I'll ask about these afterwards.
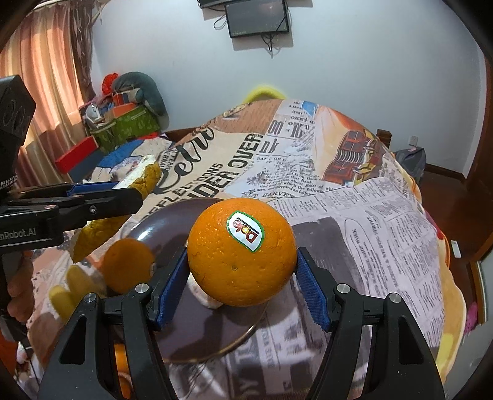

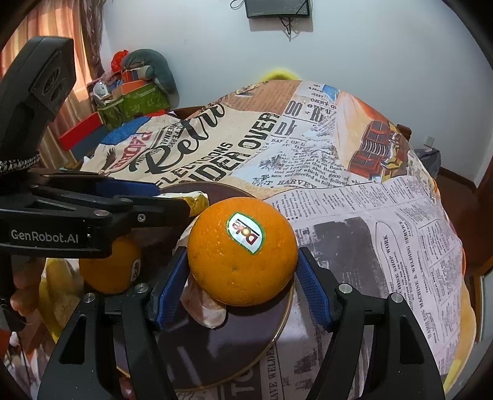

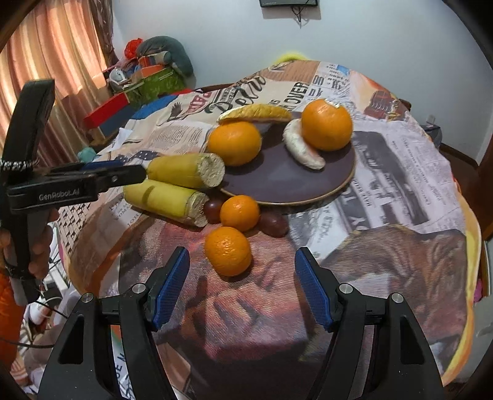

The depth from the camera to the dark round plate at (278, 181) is 20.3 cm.
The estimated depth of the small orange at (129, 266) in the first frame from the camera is 15.2 cm.
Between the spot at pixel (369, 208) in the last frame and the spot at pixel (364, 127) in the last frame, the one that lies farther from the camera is the spot at pixel (364, 127) in the last frame.
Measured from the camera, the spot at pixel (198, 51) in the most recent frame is 120.1 cm away.
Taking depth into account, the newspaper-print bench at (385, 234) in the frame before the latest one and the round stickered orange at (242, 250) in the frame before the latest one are 15.0 cm apart.
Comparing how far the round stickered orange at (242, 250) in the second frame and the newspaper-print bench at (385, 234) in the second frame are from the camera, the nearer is the round stickered orange.
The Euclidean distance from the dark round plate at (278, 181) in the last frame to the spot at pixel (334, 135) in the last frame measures 8.5 cm.
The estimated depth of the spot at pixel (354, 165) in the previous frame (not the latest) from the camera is 23.3 cm.
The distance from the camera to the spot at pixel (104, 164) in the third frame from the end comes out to 79.6 cm.
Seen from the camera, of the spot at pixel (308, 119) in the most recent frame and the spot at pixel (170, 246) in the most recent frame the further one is the spot at pixel (308, 119) in the most recent frame.
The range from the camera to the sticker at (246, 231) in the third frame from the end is 9.0 cm.
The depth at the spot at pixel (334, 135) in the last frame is 18.4 cm.
